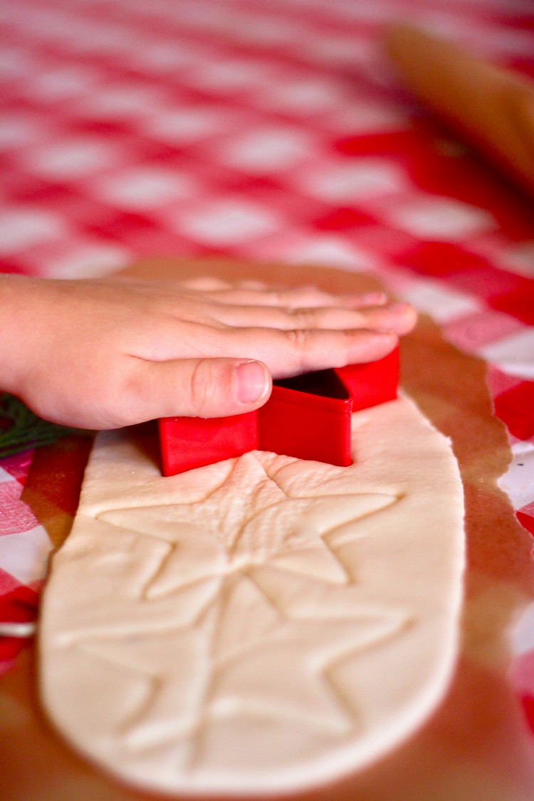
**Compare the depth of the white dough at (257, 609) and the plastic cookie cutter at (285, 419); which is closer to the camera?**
The white dough.

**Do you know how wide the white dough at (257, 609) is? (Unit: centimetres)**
~9.9 cm.

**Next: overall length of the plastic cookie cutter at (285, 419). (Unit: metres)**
~0.070 m.

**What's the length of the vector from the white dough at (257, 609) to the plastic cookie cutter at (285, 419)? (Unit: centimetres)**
~6.6 cm.

